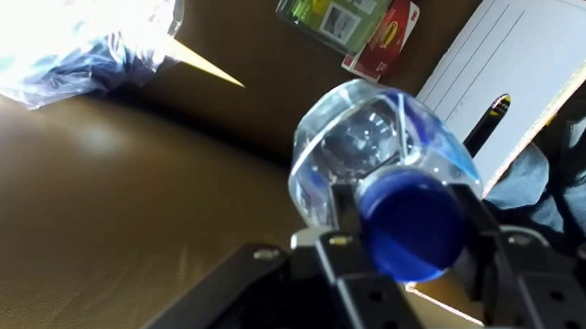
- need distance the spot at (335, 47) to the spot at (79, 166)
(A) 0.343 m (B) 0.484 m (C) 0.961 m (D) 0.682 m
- (A) 0.343 m
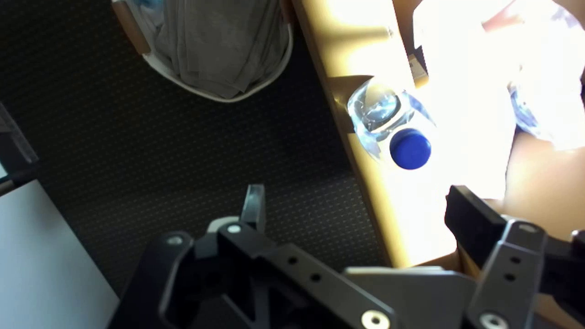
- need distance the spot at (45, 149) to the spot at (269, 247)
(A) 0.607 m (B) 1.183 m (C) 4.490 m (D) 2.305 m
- (B) 1.183 m
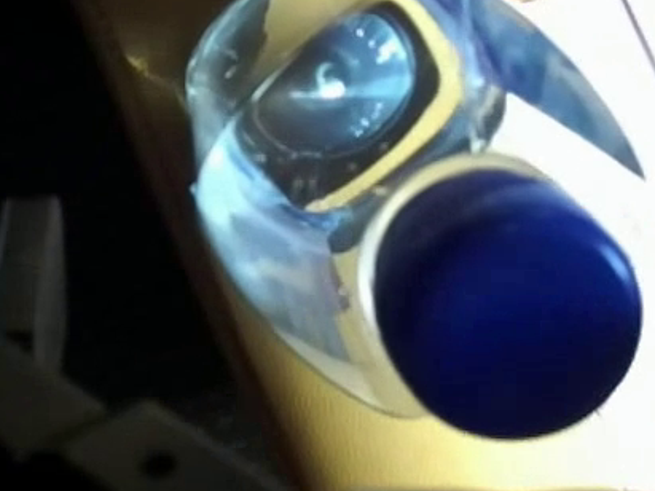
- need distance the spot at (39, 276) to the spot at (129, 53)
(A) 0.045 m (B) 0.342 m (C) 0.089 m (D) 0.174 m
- (D) 0.174 m
